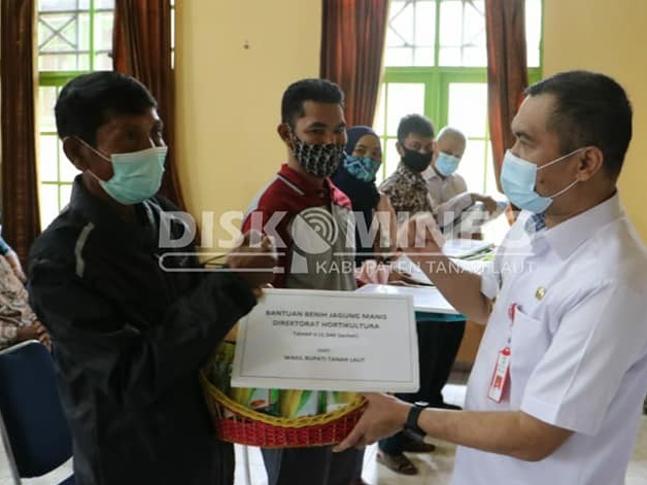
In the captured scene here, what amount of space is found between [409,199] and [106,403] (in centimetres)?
270

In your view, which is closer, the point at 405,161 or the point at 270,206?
the point at 270,206

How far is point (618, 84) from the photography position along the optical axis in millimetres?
1188

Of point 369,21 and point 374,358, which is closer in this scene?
point 374,358

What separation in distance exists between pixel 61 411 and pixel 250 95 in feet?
13.8

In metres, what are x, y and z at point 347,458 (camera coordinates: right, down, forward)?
(0.07, 0.65, 2.08)

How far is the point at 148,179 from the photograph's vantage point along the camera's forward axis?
1334mm

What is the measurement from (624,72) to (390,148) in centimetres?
194

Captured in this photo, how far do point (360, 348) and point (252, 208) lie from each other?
883mm

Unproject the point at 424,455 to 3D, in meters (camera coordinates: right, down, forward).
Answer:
(0.51, 1.06, 3.45)

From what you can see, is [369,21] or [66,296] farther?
[369,21]

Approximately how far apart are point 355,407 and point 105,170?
2.12ft

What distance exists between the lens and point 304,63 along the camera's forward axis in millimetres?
5782

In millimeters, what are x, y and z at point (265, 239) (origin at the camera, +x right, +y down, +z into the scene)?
(-105, -6, 1248)

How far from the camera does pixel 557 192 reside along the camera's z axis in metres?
1.23

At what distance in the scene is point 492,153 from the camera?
5.40 m

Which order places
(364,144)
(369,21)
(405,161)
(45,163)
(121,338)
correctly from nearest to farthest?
(121,338), (364,144), (405,161), (369,21), (45,163)

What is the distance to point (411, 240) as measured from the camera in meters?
1.66

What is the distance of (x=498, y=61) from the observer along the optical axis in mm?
5275

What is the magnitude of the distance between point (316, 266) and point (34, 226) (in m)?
5.12

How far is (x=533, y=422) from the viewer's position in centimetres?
111

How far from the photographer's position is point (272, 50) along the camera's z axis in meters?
5.84

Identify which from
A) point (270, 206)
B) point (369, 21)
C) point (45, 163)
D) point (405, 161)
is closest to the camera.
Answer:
point (270, 206)
